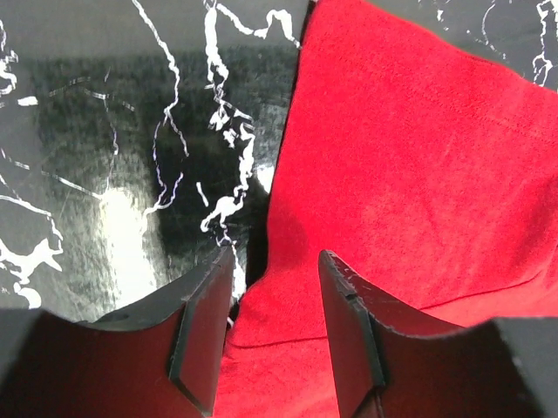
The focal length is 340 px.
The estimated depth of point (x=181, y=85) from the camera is 0.140 m.
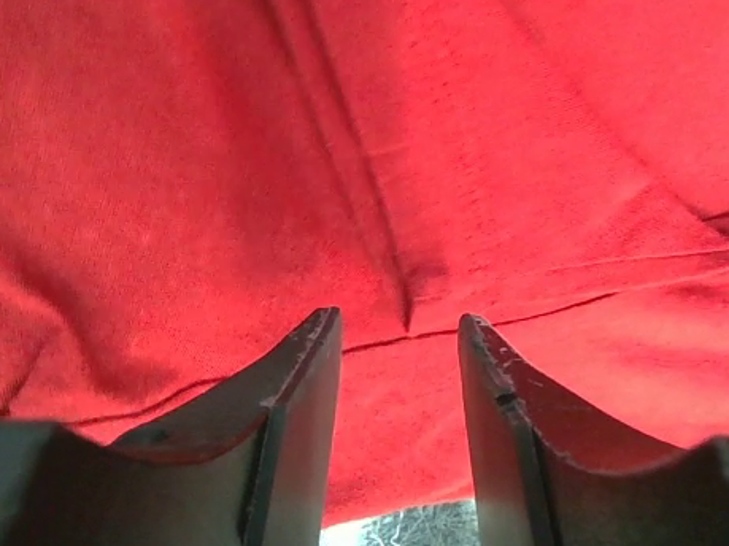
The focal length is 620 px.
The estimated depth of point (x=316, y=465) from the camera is 0.118 m.
